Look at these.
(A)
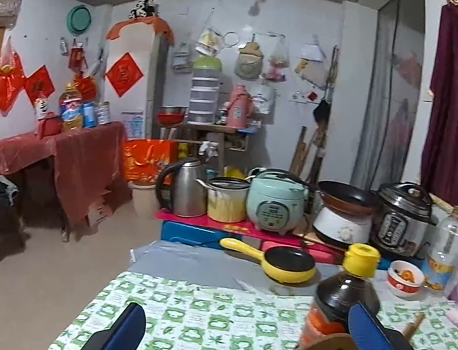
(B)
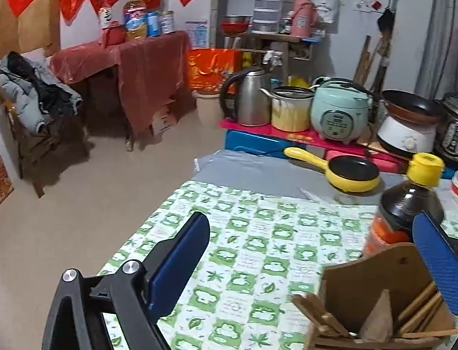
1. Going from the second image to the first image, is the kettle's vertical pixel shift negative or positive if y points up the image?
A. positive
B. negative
B
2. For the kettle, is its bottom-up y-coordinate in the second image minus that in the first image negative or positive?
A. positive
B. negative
A
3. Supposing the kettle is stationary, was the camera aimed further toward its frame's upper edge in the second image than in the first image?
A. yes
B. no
B
